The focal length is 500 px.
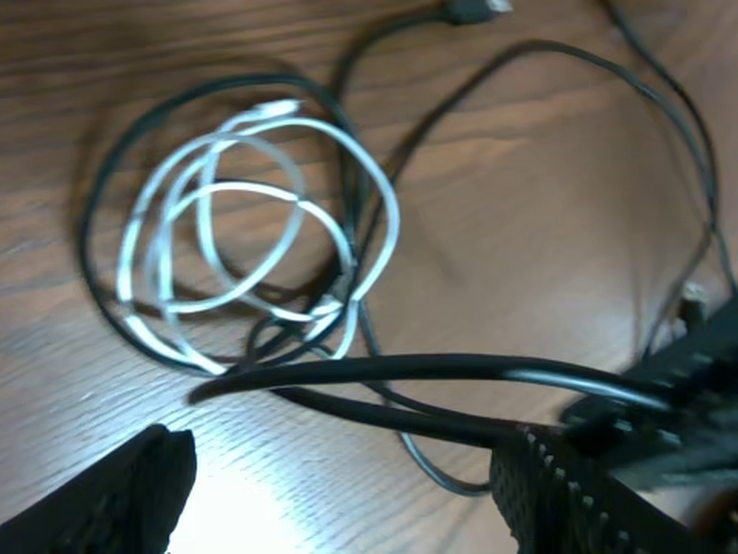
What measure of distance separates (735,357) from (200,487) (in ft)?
0.654

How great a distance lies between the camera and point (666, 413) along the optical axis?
9.5 centimetres

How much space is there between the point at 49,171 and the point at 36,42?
1.79 inches

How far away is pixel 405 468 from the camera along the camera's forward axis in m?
0.273

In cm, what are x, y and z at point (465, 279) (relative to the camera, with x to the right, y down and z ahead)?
(5.4, 0.1, 28.7)

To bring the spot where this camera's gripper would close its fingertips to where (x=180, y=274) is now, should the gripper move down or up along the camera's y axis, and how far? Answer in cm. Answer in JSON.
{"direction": "up", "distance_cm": 3.5}

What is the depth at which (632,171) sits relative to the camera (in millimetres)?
366

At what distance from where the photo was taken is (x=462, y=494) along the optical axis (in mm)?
297

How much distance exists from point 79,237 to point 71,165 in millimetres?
27

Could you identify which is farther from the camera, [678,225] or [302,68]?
[678,225]

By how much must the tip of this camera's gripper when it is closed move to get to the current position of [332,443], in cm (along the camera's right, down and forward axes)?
(-1.3, 4.9, 15.2)

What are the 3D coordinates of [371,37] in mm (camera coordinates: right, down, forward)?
(1, -117, 244)

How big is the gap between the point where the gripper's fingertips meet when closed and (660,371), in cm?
6.3

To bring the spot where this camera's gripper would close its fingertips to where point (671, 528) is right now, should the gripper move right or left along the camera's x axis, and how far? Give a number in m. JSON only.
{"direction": "right", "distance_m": 0.042}

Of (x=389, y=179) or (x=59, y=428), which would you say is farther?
(x=389, y=179)

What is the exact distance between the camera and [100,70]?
0.599 feet

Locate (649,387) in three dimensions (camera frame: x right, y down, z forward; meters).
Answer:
(0.054, 0.021, 0.098)

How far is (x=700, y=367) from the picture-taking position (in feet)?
0.309

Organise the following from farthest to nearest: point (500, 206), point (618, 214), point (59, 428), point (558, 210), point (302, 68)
point (618, 214) → point (558, 210) → point (500, 206) → point (302, 68) → point (59, 428)

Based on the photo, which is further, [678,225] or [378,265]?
[678,225]

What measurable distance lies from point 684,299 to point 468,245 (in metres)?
0.240

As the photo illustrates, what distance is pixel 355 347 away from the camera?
0.823 ft

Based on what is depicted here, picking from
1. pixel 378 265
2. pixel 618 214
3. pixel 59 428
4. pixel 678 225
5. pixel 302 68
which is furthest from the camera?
pixel 678 225

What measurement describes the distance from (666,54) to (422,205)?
0.258m

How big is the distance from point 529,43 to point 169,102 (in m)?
0.217

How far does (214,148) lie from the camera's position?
20.3cm

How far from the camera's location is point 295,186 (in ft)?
0.748
